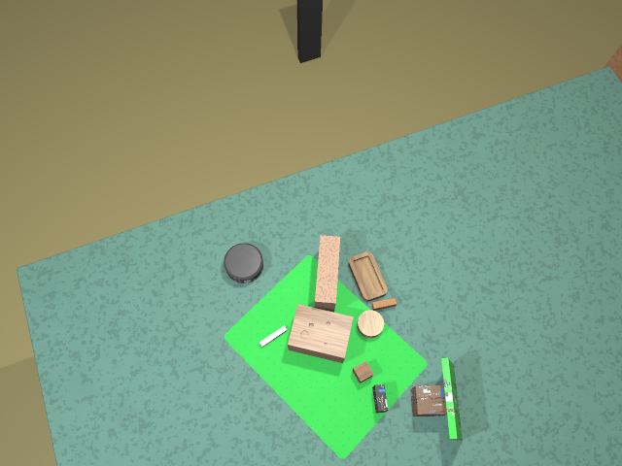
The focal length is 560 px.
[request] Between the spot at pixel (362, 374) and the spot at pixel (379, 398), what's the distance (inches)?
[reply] approximately 2.3 in
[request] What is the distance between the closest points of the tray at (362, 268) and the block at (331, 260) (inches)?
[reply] approximately 1.0 in
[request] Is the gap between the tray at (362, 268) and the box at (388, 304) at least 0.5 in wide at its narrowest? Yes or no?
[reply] no
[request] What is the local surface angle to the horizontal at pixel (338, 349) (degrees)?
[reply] approximately 0°
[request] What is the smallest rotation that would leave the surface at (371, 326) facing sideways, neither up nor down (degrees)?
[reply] approximately 90°
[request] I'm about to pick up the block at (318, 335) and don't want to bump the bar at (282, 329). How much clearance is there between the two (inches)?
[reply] approximately 0.5 in
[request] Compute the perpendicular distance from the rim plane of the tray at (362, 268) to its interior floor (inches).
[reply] approximately 0.3 in
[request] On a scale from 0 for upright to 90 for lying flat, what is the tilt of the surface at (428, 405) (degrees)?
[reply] approximately 90°
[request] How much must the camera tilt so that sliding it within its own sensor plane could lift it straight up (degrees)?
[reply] approximately 68°
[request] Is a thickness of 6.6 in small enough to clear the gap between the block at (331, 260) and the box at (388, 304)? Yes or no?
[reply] no
